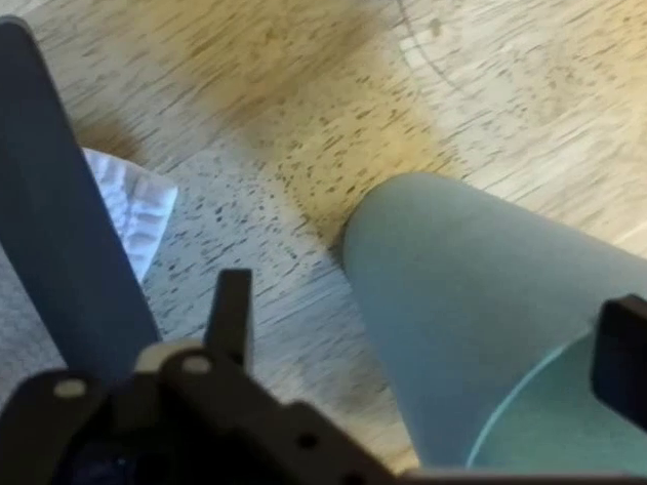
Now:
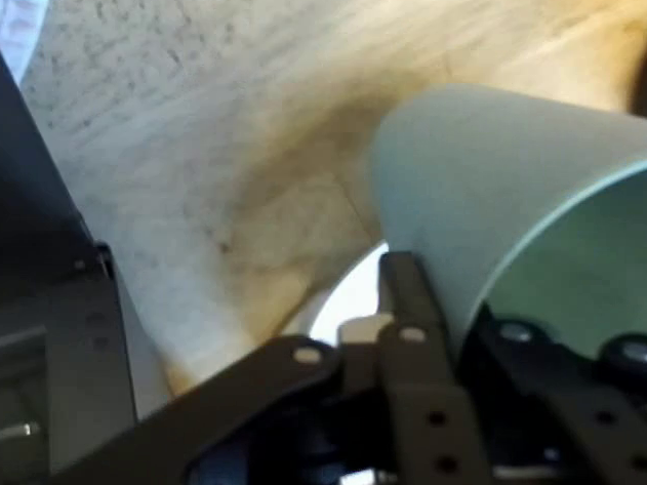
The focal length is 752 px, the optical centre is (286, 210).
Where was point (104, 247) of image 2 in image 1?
hidden
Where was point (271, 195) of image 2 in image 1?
[386, 382]
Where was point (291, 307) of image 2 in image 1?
out of view
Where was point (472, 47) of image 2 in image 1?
[589, 221]
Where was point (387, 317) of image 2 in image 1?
on the gripper
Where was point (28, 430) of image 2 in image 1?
out of view
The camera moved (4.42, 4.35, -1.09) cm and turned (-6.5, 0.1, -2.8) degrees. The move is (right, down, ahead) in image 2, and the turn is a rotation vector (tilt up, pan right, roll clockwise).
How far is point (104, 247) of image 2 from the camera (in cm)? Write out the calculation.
Same point in image 1: hidden, so can't triangulate
Depth ≈ 29.3 cm
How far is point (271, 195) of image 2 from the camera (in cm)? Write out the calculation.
Same point in image 1: (386, 382)
Lens distortion: small
Without the rotation = (386, 382) rotated by (6.5, -0.1, 2.8) degrees = (376, 299)
Parallax in x = 376 - 271 = 105 px
Pixels from centre = 376 - 286 = 90 px
Depth = (focal length · move right - pixels from centre · move ahead) / parallax = (752 · 4.42 - 90 · (-1.09)) / 105 = (3323.84 - (-98.1)) / 105 = 3421.94 / 105 = 32.6 cm
